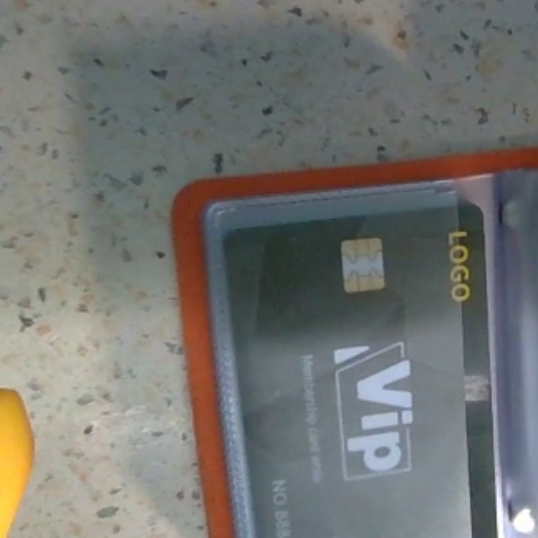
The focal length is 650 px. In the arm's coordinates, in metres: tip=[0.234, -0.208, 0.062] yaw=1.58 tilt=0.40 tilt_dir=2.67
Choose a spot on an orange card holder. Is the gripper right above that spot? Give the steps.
Orange card holder: at (192, 341)
Where the gripper would land: (308, 333)
Gap right in the image: about -0.024 m
Gap up in the image: about -0.003 m
Image right, in the arm's axes = (cos(yaw), sin(yaw)) = (cos(1.58), sin(1.58)) = (-0.009, 1.000)
Image up, in the arm's axes = (-sin(yaw), cos(yaw)) = (-1.000, -0.009)
Move = gap right * image right + gap up * image up = -0.024 * (-0.009, 1.000) + (-0.003) * (-1.000, -0.009) = (0.003, -0.024) m
New position = tip + move = (0.234, -0.208) + (0.003, -0.024) = (0.237, -0.232) m
Distance to move = sqrt(0.003^2 + (-0.024)^2) = 0.024 m
Lined up (within 0.02 m)? 0.024 >= 0.02, so no
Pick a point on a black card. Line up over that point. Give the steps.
Black card: at (353, 409)
Where the gripper would land: (308, 333)
Gap right in the image: about 0.009 m
Gap up in the image: about -0.018 m
Image right, in the arm's axes = (cos(yaw), sin(yaw)) = (cos(1.58), sin(1.58)) = (-0.009, 1.000)
Image up, in the arm's axes = (-sin(yaw), cos(yaw)) = (-1.000, -0.009)
Move = gap right * image right + gap up * image up = 0.009 * (-0.009, 1.000) + (-0.018) * (-1.000, -0.009) = (0.018, 0.009) m
New position = tip + move = (0.234, -0.208) + (0.018, 0.009) = (0.252, -0.199) m
Distance to move = sqrt(0.018^2 + 0.009^2) = 0.02012 m
Lined up before moving (within 0.02 m)? 0.02012 >= 0.02, so no
